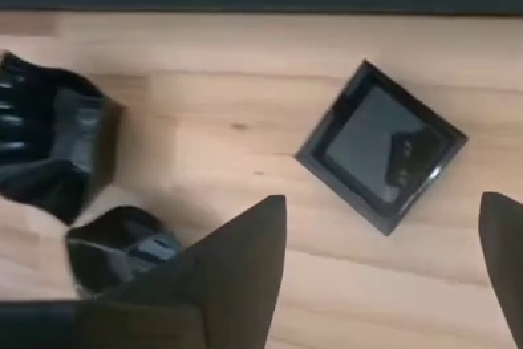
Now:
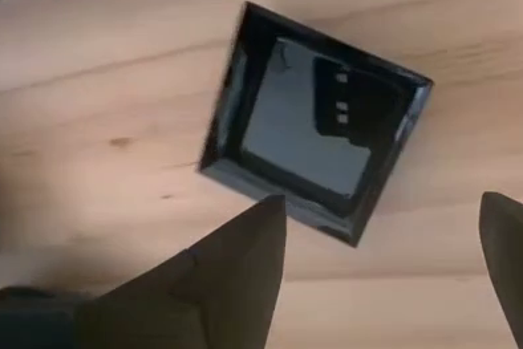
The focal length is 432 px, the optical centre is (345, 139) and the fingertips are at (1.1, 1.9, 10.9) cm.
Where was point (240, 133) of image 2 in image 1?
[328, 142]
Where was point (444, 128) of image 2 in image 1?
[464, 174]
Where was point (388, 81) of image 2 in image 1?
[438, 134]
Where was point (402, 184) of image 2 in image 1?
[427, 205]
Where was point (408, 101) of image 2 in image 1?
[445, 150]
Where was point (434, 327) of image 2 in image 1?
[427, 317]
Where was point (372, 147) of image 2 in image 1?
[413, 175]
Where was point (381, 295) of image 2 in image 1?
[394, 284]
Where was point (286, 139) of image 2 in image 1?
[358, 155]
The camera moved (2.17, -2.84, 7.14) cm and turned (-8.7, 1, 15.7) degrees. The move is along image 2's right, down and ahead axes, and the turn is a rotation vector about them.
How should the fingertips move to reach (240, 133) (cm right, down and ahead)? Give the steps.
In image 1: (328, 142)
Lens distortion: small
With the camera's turn undone = (328, 142) rotated by (8.7, -1, -15.7) degrees = (313, 82)
Parallax in x = 313 - 240 = 73 px
Pixels from centre = 313 - 345 = -32 px
Depth = (focal length · move right - pixels from centre · move ahead) / parallax = (432 · 2.17 - (-32) · 7.14) / 73 = (937.44 - (-228.48)) / 73 = 1165.92 / 73 = 16.0 cm
Right of the camera = (x - centre x) · depth / focal length = (240 - 345) · 16.0 / 432 = -3.9 cm
Down from the camera = (y - centre y) · depth / focal length = (133 - 139) · 16.0 / 432 = -0.2 cm
Offset = (right, down, depth) - fingertips = (-3.9, -0.2, 16.0) - (1.1, 1.9, 10.9) = (-5.0, -2.1, 5.1) cm
Between the fingers? no
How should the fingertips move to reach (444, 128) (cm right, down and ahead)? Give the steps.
In image 1: (464, 174)
Lens distortion: small
With the camera's turn undone = (464, 174) rotated by (8.7, -1, -15.7) degrees = (453, 77)
Parallax in y = 77 - 128 = -51 px
Pixels from centre = 77 - 139 = -62 px
Depth = (focal length · move down - pixels from centre · move ahead) / parallax = (432 · (-2.84) - (-62) · 7.14) / (-51) = (-1226.88 - (-442.68)) / (-51) = -784.2 / (-51) = 15.4 cm
Right of the camera = (x - centre x) · depth / focal length = (444 - 345) · 15.4 / 432 = 3.5 cm
Down from the camera = (y - centre y) · depth / focal length = (128 - 139) · 15.4 / 432 = -0.4 cm
Offset = (right, down, depth) - fingertips = (3.5, -0.4, 15.4) - (1.1, 1.9, 10.9) = (2.4, -2.3, 4.5) cm
Between the fingers? no
